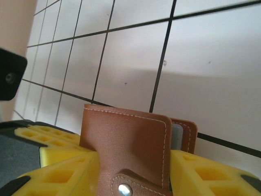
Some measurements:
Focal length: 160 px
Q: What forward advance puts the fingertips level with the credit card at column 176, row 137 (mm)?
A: 5
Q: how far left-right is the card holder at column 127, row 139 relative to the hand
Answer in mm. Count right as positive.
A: -4
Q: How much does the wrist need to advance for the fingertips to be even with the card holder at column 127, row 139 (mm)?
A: 13
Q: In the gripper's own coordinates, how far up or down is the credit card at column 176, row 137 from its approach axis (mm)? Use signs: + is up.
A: 12
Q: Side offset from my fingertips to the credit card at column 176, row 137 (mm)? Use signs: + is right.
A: 24
